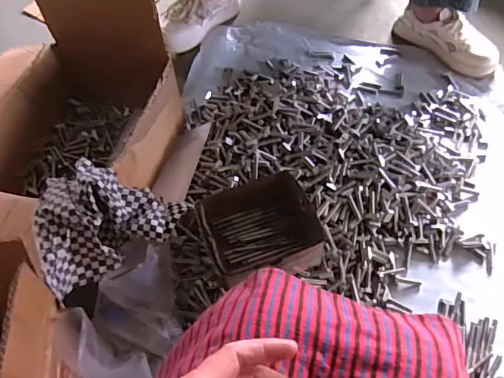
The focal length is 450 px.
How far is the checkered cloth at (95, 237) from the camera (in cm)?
65.3
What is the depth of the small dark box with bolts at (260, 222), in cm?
66.2
